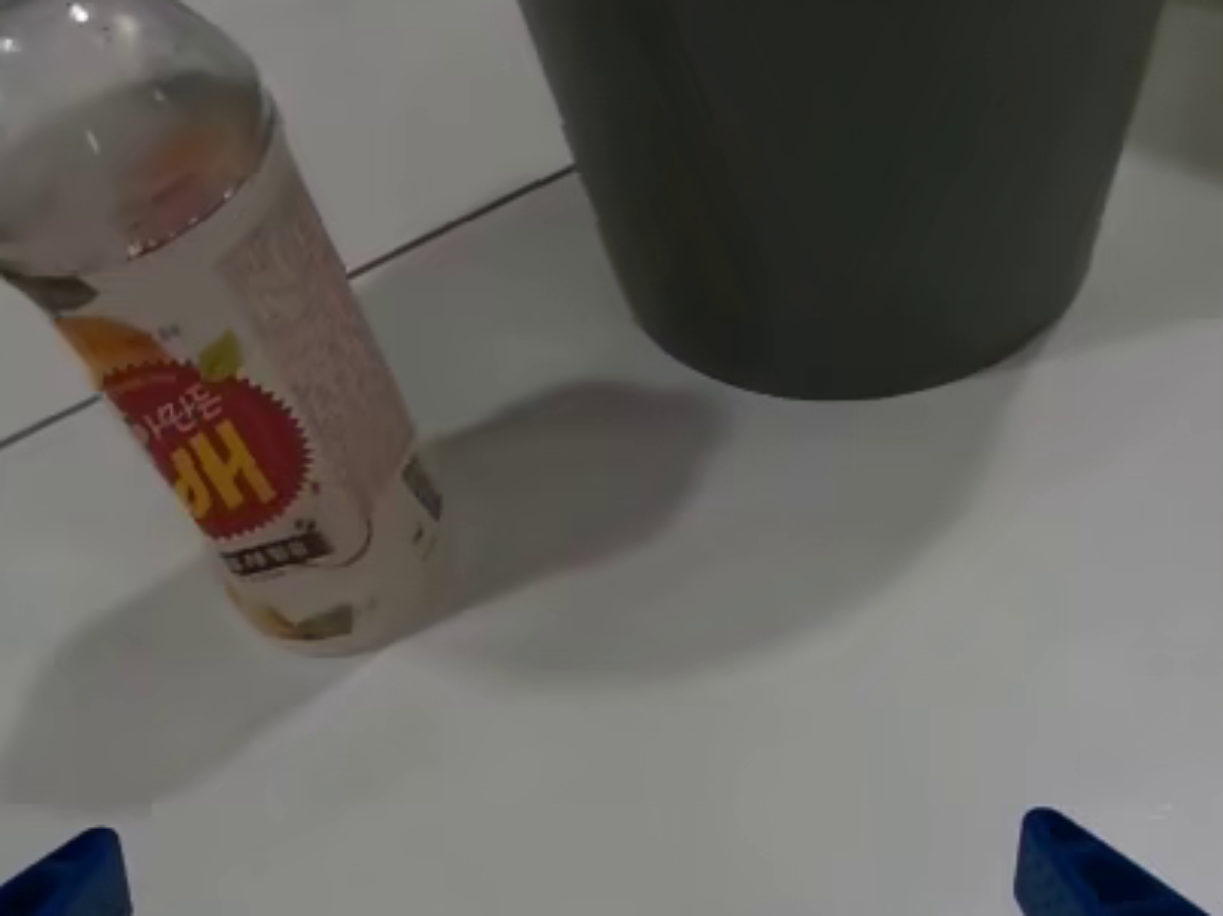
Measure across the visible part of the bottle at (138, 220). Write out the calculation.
Actual size: about 6.2 cm
Edges: (32, 300), (280, 115)
Apparent size = sqrt((280 - 32)^2 + (300 - 115)^2) = 309 px
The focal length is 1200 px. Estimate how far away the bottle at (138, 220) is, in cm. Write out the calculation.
Distance from the camera = focal length * actual size / apparent size = 1200 * 6.2 / 309 = 24.1 cm
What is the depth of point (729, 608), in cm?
32.0
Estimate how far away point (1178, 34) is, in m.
0.439
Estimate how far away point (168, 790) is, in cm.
31.8
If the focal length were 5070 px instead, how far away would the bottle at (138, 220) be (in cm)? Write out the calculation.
Distance from the camera = focal length * actual size / apparent size = 5070 * 6.2 / 309 = 101.7 cm
